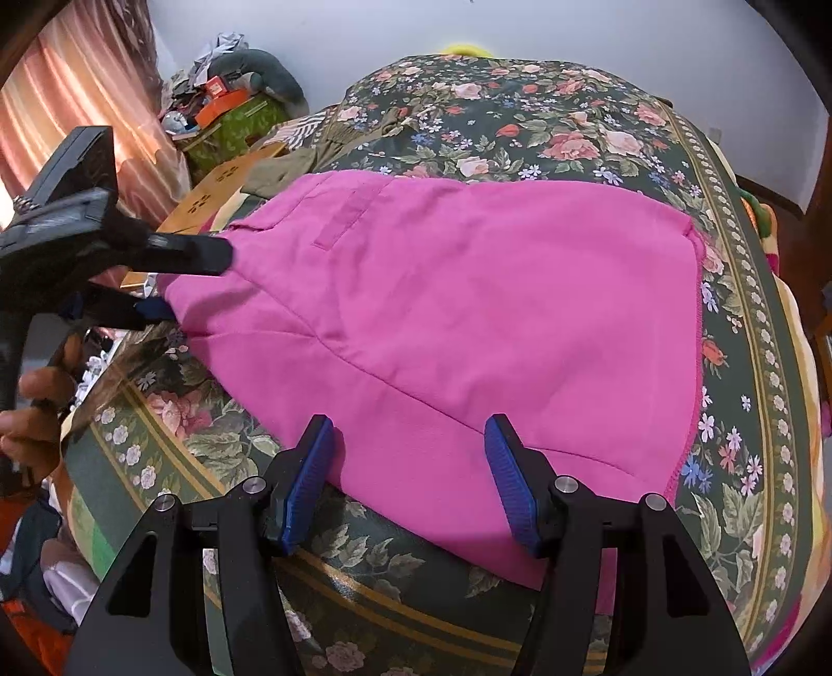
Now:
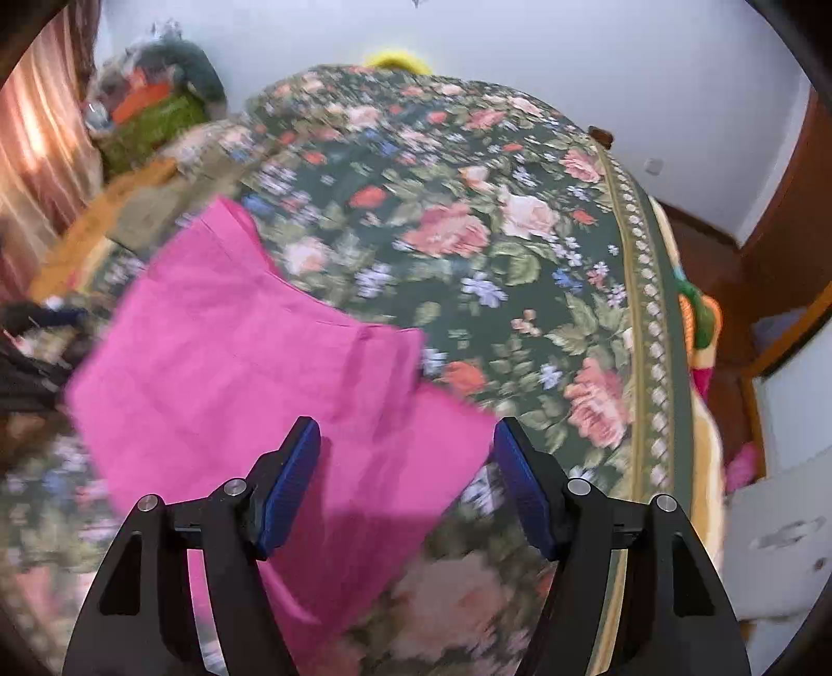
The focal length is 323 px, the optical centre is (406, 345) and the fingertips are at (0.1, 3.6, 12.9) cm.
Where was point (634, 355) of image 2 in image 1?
[717, 226]
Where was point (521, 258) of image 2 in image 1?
[626, 163]
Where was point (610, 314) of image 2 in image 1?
[693, 200]
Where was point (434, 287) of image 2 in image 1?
[575, 174]
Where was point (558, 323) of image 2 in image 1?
[660, 200]
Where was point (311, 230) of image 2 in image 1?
[471, 152]
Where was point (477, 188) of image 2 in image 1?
[584, 124]
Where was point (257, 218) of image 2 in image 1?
[425, 147]
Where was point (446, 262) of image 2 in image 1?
[577, 162]
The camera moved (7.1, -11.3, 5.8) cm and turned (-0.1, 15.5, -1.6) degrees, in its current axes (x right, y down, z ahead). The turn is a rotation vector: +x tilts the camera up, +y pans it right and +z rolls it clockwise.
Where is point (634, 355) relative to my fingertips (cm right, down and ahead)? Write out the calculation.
Same point in image 1: (717, 226)
Lens distortion: too large to triangulate
Depth: about 19.1 cm
Right of the camera: about 16.5 cm
Down from the camera: about 0.7 cm
From the fingertips = (right, down, depth) - fingertips = (16.5, 0.7, 19.1) - (0.1, 3.6, 12.9) = (16.4, -2.9, 6.2) cm
If I closed now, would that point be between the fingertips? no
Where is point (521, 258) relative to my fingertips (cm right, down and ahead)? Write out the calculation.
Same point in image 1: (626, 163)
Lens distortion: too large to triangulate
Depth: about 22.1 cm
Right of the camera: about 8.5 cm
Down from the camera: about -6.4 cm
From the fingertips = (right, down, depth) - fingertips = (8.5, -6.4, 22.1) - (0.1, 3.6, 12.9) = (8.4, -10.0, 9.2) cm
If I closed now, would that point be between the fingertips? no
